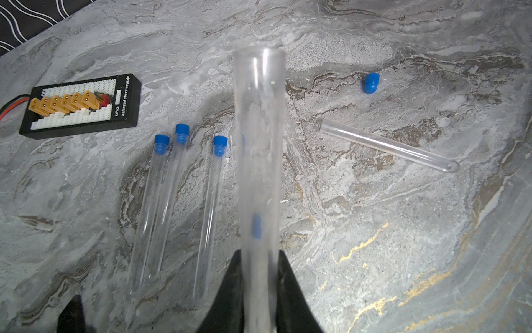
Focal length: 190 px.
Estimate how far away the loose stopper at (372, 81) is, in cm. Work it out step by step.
Physical span ≈ 2.7 cm
Edge pixels: (371, 93), (373, 72)
Span in the image = √((373 − 371)² + (93 − 72)²) = 21 px
Distance = focal length × physical span / span in the image = 190 × 2.7 / 21 = 24.4 cm
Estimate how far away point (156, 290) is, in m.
0.189
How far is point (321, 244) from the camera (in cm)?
19.2
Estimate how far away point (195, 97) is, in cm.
25.8
